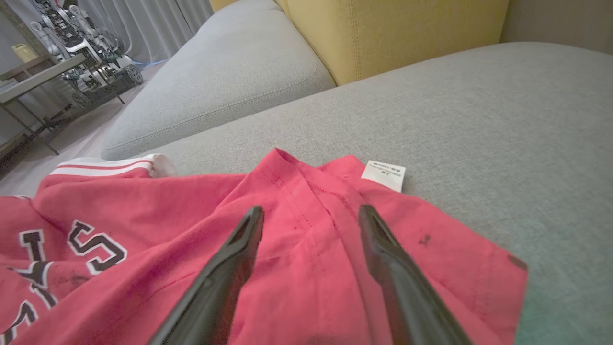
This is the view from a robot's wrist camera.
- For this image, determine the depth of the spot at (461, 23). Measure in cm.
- 39 cm.
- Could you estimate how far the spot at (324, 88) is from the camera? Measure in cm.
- 48 cm.
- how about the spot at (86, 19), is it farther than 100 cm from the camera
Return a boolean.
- True
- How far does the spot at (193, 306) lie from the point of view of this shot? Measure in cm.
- 6 cm.
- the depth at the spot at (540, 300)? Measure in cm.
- 10 cm.
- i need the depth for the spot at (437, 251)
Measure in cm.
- 11 cm.
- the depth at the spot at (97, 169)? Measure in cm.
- 17 cm.
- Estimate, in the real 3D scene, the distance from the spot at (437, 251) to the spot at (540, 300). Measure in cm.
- 5 cm.
